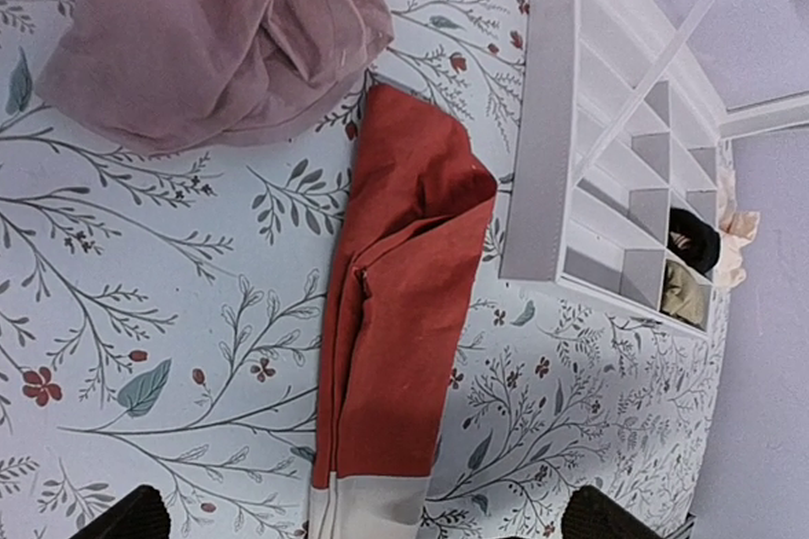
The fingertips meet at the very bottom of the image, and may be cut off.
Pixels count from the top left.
### Along the approach direction, how far must the gripper still advance to reach the fabric at pixel (421,193)?
Around 19.1 cm

### Left/right offset of the fabric at pixel (421,193) with respect to the end effector?
3.1 cm to the right

### Before grasping, in my camera's picture, do I need to go up or down to point straight at the fabric at pixel (421,193)?
Up

